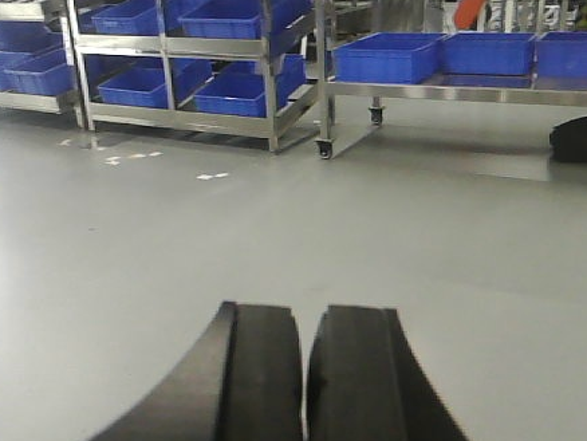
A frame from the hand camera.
Could you estimate how far point (515, 392) is from the camera (meters)? Round it. Answer: 1.5 m
Estimate the camera's range to point (469, 181). I need it in meters. Round it. Answer: 2.8 m
Along the optical axis, what's the offset from point (488, 260) to point (320, 128) (meters)? Round it. Answer: 1.0 m
Checking: how far is point (263, 119) from point (488, 260) (meters)? Round it. Answer: 1.5 m
From where this photo was taken, how far away is point (263, 119) (meters)? Round it. Answer: 3.2 m
Is it point (193, 276) or point (460, 161) that's farther from the camera? Answer: Point (460, 161)
